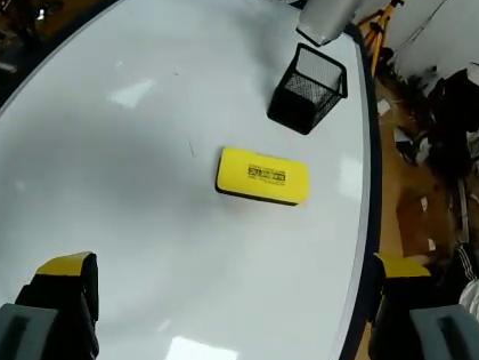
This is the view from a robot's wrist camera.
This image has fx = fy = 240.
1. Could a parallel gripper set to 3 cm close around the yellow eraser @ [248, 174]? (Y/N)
N
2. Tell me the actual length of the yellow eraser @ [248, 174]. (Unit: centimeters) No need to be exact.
approximately 11 cm
